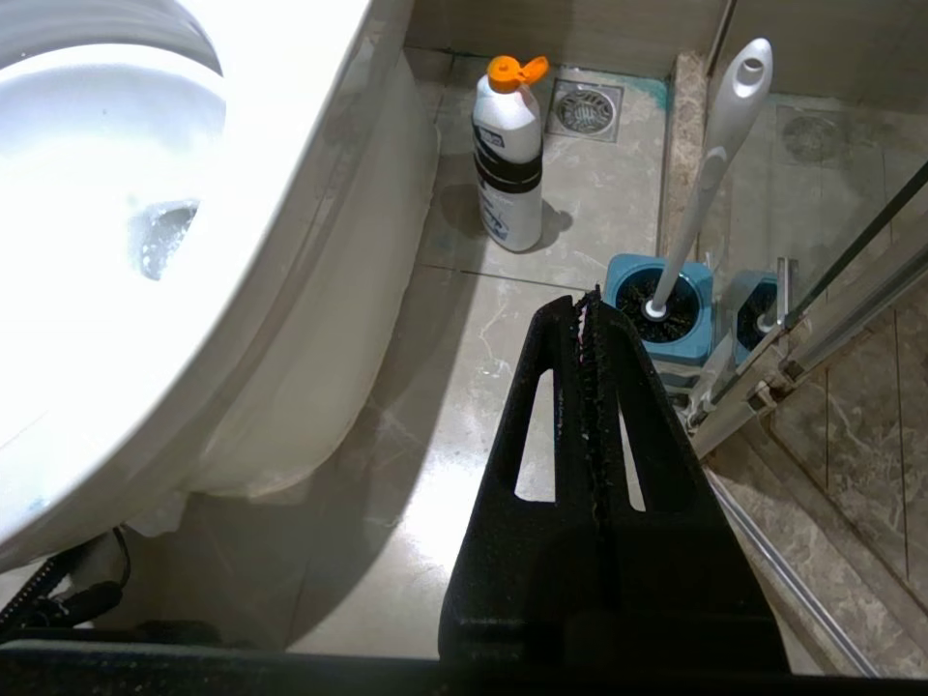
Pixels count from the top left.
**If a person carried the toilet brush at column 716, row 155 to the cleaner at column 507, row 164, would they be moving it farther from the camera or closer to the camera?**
farther

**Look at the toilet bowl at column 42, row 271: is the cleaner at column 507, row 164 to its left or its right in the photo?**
right

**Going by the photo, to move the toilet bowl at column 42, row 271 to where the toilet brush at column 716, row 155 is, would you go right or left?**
right

